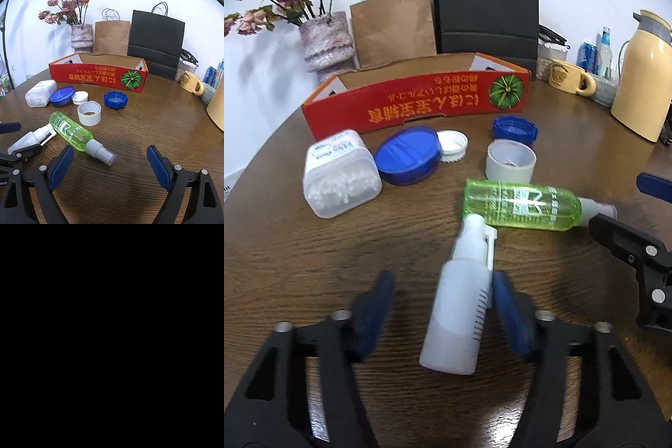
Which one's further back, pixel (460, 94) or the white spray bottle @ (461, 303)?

Pixel (460, 94) lies farther out.

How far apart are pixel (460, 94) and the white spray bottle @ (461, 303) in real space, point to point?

Roughly 26.0 cm in a straight line.

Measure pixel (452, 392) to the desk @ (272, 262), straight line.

That's roughly 17.6 cm.

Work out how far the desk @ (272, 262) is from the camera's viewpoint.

Roughly 13.9 cm.

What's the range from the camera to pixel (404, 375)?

Approximately 9.6 cm.

